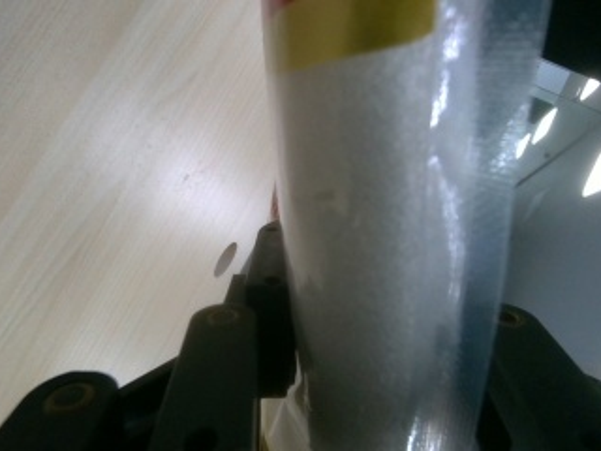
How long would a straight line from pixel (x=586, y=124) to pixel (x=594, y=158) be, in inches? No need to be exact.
About 10 inches

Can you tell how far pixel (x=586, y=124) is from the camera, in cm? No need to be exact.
About 259 centimetres

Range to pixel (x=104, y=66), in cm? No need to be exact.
About 20 centimetres

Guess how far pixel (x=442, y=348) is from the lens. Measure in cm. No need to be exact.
About 6 centimetres

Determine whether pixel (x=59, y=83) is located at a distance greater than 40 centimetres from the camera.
No

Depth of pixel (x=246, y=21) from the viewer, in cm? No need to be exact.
About 30 centimetres

